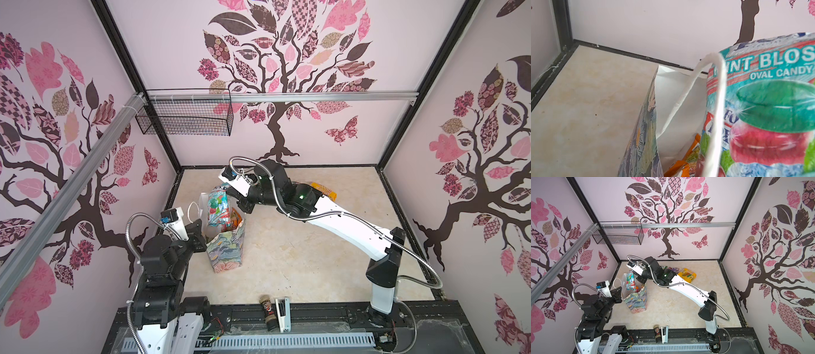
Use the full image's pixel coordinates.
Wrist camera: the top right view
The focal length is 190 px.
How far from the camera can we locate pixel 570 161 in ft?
1.27

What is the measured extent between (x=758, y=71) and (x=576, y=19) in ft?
2.16

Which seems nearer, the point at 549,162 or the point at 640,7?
the point at 549,162

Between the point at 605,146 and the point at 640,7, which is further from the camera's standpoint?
the point at 640,7

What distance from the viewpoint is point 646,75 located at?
0.62 m

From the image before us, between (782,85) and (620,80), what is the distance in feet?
1.70

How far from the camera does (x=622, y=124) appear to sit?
0.47 metres

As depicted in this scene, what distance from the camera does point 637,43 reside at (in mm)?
678

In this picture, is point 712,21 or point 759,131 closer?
point 759,131

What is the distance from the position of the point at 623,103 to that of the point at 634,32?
257mm

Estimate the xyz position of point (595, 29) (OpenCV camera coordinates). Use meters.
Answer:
(-0.252, -0.180, 0.652)

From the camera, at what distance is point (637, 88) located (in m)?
0.57

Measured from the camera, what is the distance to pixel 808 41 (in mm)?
109

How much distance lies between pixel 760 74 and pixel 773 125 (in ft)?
0.10

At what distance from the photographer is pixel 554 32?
61.4 cm

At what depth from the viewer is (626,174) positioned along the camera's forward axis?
0.739ft

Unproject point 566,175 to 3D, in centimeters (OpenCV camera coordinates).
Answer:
(-19.7, 15.3, 36.7)
